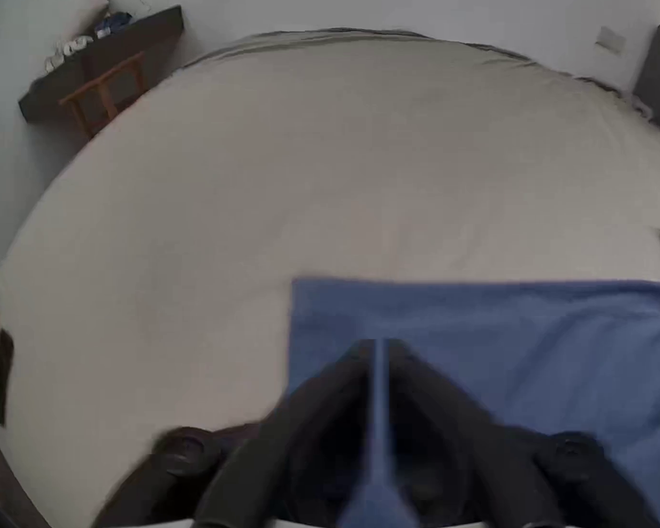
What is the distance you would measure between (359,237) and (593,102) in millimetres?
1111

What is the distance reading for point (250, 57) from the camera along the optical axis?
0.512 meters

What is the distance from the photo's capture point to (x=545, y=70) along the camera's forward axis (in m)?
0.663

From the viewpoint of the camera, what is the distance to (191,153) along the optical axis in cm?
30.6

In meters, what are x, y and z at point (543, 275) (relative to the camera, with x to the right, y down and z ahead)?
(0.201, 0.018, 0.206)

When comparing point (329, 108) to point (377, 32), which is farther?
point (377, 32)

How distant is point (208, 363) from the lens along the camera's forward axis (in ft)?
0.596

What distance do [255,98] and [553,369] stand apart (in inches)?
20.45

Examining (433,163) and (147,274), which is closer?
(147,274)

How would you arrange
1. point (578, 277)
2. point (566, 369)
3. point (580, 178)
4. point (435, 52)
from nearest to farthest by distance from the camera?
point (566, 369) → point (578, 277) → point (580, 178) → point (435, 52)

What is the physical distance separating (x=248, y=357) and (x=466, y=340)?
157 mm

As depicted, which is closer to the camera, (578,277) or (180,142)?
(578,277)

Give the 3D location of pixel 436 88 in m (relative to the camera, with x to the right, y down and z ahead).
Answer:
(0.196, -0.339, 0.420)

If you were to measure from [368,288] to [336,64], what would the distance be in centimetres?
51.0

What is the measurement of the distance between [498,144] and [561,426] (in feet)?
1.212

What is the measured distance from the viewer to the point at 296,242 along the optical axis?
0.768 ft

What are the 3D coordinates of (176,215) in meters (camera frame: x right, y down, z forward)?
(-0.160, -0.044, 0.254)

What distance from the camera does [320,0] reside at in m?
0.744

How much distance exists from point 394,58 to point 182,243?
2.000 feet

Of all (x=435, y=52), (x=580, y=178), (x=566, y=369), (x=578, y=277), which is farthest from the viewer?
(x=435, y=52)

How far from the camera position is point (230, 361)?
0.183 meters

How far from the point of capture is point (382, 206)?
25.5 centimetres

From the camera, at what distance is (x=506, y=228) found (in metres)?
0.237
